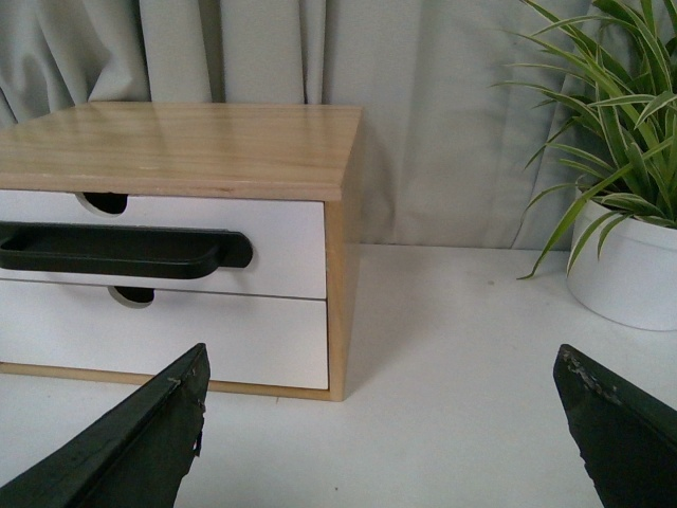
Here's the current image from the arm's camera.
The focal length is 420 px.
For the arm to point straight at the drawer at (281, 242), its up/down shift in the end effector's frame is 6.8 centimetres down.
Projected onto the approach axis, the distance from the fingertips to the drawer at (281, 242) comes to 18.5 centimetres.
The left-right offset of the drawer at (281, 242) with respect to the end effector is 4.9 centimetres to the left.
